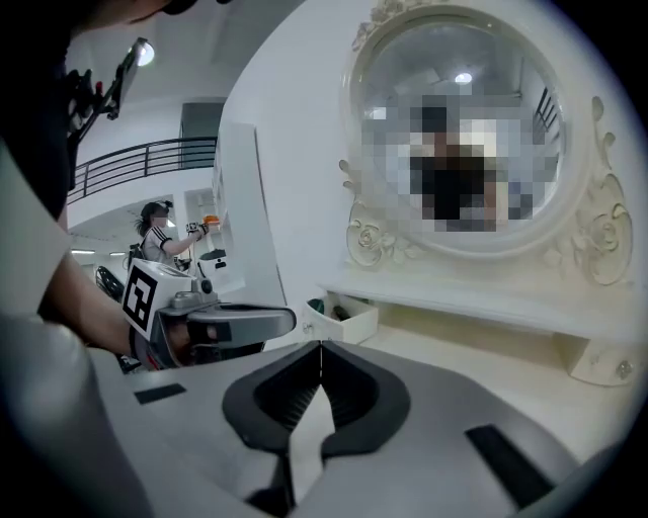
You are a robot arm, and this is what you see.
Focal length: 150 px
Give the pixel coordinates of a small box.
<342, 316>

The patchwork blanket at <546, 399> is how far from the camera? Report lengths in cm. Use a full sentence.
The camera can't see the patchwork blanket from here.

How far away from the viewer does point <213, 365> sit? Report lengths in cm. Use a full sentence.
The depth at point <213, 365> is 5.4 cm.

